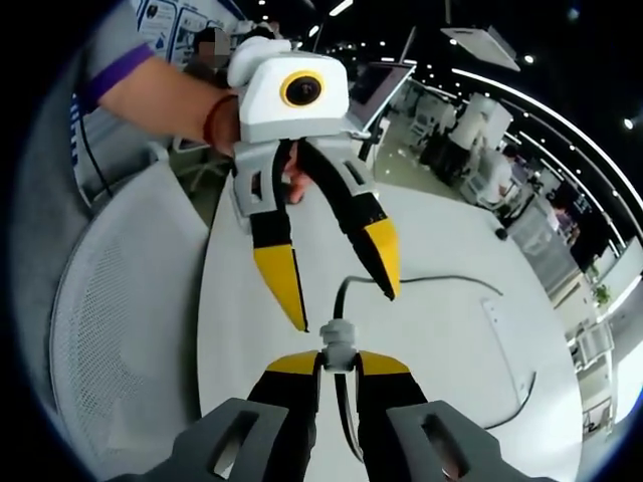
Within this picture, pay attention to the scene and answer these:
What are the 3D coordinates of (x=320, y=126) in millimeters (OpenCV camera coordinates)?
(-8, -88, 132)

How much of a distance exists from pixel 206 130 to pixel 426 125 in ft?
15.139

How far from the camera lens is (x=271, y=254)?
116mm

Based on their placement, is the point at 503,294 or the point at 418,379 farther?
the point at 503,294

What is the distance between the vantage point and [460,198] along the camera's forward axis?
272.9cm

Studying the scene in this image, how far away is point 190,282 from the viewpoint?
27.8cm

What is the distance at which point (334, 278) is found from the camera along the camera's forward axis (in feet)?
1.156

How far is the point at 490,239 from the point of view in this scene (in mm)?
660

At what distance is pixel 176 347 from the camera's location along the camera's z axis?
0.206 m

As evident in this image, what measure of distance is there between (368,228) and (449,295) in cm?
37.6

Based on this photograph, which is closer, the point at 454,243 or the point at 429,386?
the point at 429,386

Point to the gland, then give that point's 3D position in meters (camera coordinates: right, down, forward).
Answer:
(339,342), at (0.004, 0.049, 0.106)

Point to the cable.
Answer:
(422, 280)

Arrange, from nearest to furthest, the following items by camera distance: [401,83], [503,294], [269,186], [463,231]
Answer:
[269,186]
[401,83]
[503,294]
[463,231]

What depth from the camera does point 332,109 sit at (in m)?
0.121

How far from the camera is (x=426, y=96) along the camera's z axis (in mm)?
3509

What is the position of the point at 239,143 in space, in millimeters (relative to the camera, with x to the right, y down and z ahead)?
(-66, -76, 128)

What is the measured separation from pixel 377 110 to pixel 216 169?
1613 millimetres

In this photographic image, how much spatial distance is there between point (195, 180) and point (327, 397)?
1885mm
